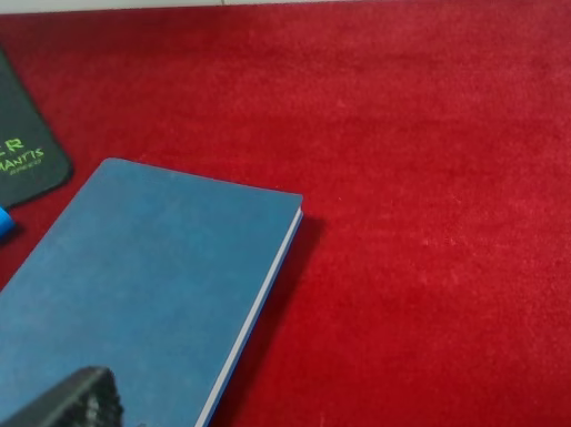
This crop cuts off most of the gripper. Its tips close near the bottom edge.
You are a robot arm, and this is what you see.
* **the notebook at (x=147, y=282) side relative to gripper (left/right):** left
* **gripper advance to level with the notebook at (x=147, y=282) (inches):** 11
